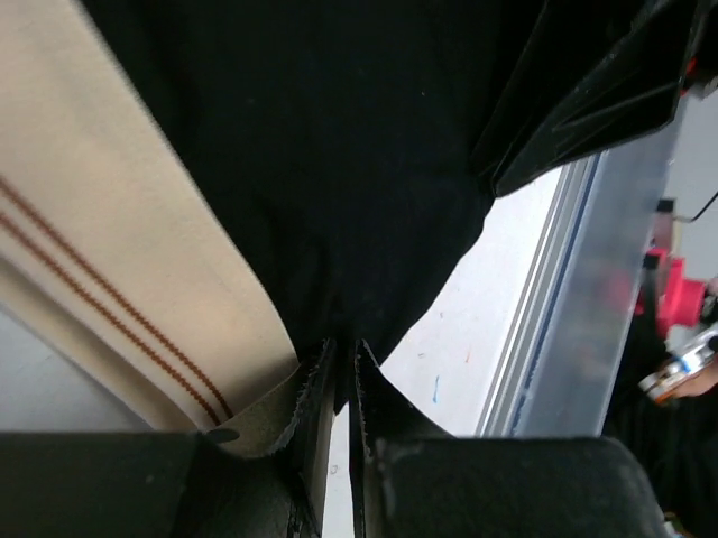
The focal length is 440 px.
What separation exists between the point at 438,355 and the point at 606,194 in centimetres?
34.4

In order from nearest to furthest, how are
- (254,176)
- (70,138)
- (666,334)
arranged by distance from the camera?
(70,138), (254,176), (666,334)

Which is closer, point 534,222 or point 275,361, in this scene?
point 275,361

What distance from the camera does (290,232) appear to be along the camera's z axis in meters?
0.133

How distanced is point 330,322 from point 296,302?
18mm

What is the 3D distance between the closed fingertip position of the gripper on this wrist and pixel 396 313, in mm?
42

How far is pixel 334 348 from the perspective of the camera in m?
0.153

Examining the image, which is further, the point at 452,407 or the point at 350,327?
the point at 452,407

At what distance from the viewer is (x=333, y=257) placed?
14.9cm

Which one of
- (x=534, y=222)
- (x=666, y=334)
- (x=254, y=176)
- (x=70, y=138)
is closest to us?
(x=70, y=138)

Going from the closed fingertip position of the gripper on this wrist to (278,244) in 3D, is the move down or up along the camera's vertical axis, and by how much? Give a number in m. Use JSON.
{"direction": "up", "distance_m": 0.033}

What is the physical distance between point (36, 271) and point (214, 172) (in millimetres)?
45

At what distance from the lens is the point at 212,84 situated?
0.345 feet

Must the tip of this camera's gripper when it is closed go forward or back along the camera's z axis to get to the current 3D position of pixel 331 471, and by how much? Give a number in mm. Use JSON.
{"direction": "forward", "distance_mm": 26}

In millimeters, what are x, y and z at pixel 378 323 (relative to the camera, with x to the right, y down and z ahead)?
(5, 20, 176)

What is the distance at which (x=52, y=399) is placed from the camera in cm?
9.1

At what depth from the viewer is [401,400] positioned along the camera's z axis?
0.304ft

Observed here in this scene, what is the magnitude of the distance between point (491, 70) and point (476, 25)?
0.021 m

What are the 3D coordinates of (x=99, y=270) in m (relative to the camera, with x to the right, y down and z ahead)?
(-0.056, 0.000, 0.092)

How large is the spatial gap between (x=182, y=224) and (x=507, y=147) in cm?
15.4

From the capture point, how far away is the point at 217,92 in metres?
0.106

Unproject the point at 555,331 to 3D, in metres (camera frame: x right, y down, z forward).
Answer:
(0.171, 0.053, 0.392)

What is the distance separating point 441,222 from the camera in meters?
0.196

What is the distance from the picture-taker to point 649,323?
0.980 m

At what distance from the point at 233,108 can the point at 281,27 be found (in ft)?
0.087

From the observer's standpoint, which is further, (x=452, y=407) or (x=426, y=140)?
(x=452, y=407)

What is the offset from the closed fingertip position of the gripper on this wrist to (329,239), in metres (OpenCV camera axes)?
(-0.004, -0.036, -0.002)
